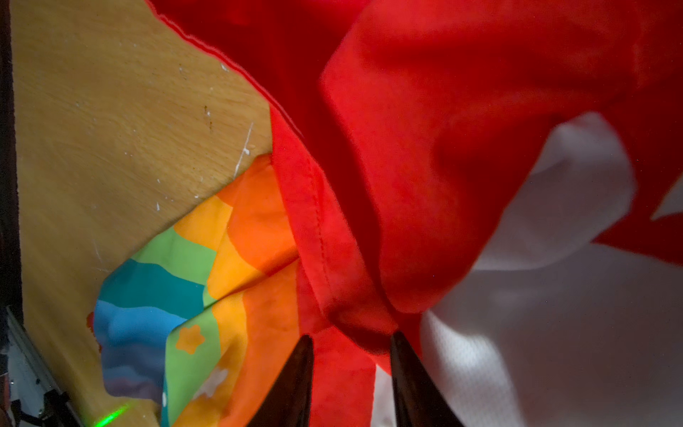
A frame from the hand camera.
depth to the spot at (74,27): 23.8 cm
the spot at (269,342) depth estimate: 11.2 cm
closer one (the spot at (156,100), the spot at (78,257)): the spot at (156,100)
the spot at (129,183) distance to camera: 22.2 cm
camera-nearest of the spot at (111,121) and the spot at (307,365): the spot at (307,365)
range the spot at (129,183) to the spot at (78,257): 16.0 cm
